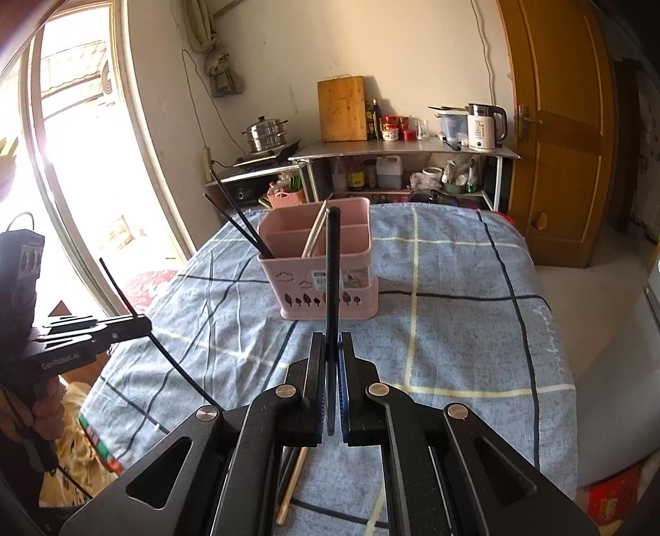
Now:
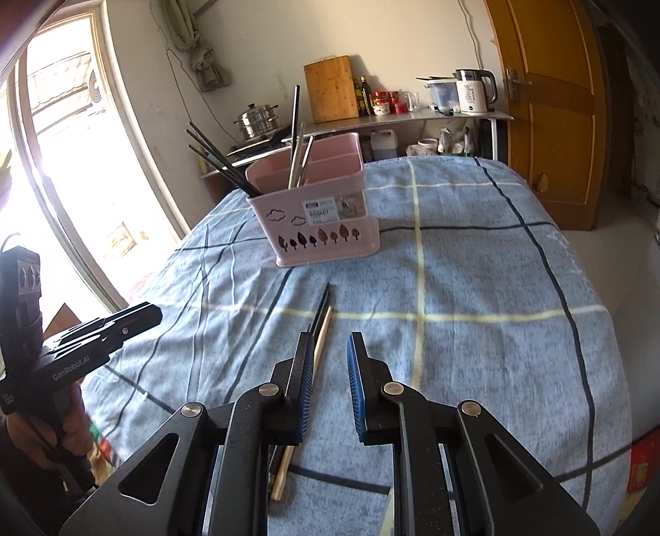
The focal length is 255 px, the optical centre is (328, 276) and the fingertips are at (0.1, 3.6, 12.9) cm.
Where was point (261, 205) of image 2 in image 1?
[271, 267]
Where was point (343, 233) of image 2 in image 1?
[346, 299]
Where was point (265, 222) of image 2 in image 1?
[274, 281]
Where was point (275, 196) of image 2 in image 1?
[286, 261]
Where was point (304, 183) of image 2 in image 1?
[314, 252]
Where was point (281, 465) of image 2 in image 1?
[286, 495]
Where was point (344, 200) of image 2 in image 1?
[350, 273]
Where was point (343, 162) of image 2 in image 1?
[353, 233]
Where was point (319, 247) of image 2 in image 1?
[321, 307]
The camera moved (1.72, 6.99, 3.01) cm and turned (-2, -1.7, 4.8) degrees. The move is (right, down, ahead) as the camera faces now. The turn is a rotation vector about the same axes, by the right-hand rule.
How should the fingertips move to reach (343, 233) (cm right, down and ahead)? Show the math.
Same point in image 1: (346, 299)
Lens distortion: small
Without the rotation = (346, 299) rotated by (2, 1.7, -4.8) degrees = (355, 288)
Parallax in y = 288 − 233 = 55 px
Pixels from centre = 288 − 276 = 12 px
Depth = (focal length × move down − pixels from centre × move ahead) / parallax = (255 × 6.99 − 12 × 3.01) / 55 = (1782.45 − 36.12) / 55 = 1746.33 / 55 = 31.8 cm
Right of the camera = (x − centre x) × depth / focal length = (343 − 328) × 31.8 / 255 = 1.9 cm
Down from the camera = (y − centre y) × depth / focal length = (233 − 276) × 31.8 / 255 = -5.4 cm
Offset = (right, down, depth) − fingertips = (1.9, -5.4, 31.8) − (0.1, 3.6, 12.9) = (1.8, -9.0, 18.9) cm
If I closed now, would that point be between the fingertips? no
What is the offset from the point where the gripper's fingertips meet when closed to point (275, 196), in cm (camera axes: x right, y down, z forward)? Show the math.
Same point in image 1: (286, 261)
Lens distortion: too large to triangulate
Depth ≈ 28.5 cm
Right of the camera ≈ -6.2 cm
Down from the camera ≈ -9.5 cm
Offset = (right, down, depth) − fingertips = (-6.2, -9.5, 28.5) − (0.1, 3.6, 12.9) = (-6.3, -13.1, 15.6) cm
If I closed now, would that point be between the fingertips? no
